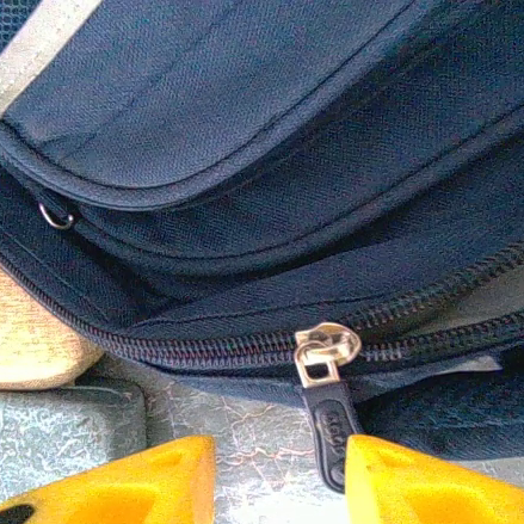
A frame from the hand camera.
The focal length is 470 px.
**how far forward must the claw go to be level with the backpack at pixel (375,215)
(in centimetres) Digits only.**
5.2

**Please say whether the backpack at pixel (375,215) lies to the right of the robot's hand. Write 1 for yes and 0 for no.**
1

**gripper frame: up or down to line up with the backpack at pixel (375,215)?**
up

